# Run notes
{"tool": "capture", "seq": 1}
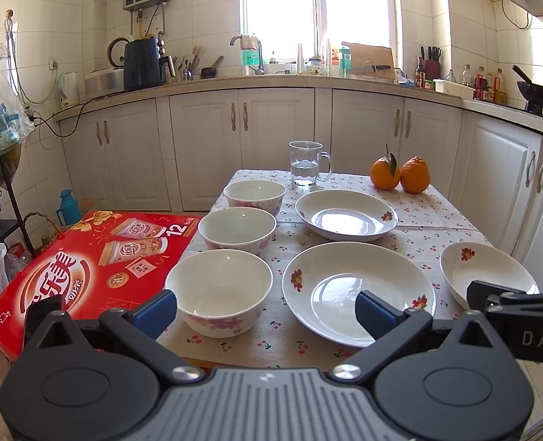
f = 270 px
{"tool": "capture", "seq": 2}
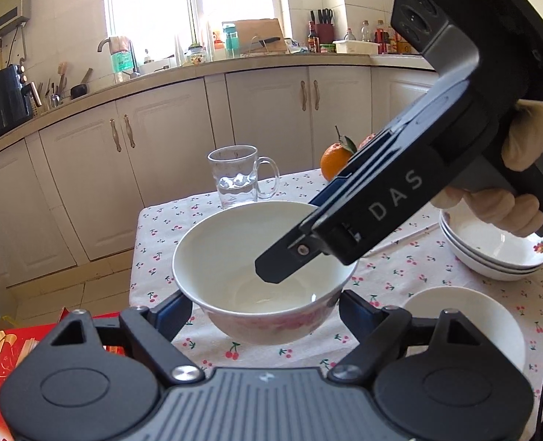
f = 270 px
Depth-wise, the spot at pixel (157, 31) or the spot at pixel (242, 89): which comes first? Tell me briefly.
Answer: The spot at pixel (242, 89), it seems.
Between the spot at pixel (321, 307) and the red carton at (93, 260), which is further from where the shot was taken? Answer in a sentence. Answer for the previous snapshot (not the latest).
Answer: The red carton at (93, 260) is farther.
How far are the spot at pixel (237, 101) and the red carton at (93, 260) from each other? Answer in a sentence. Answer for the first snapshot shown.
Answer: My estimate is 108.0 centimeters.
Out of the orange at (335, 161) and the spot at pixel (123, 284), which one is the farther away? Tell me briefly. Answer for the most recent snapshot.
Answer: Farther: the spot at pixel (123, 284)
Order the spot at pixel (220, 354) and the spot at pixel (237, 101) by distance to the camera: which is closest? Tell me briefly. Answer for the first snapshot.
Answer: Closer: the spot at pixel (220, 354)
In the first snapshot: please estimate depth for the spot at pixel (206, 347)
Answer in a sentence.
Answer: I'd estimate 25.0 centimeters.
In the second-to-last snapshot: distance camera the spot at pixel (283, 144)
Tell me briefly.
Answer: 135.2 centimeters or so.
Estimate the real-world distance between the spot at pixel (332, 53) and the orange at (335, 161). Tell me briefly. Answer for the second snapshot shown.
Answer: ~89.4 centimeters
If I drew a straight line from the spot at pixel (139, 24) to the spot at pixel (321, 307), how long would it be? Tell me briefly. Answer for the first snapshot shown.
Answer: Somewhere around 211.3 centimeters.
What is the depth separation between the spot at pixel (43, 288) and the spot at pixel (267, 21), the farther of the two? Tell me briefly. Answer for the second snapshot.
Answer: Roughly 27.9 centimeters farther from the camera.
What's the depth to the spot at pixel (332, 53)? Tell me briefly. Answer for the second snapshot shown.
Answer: Around 106.6 centimeters.
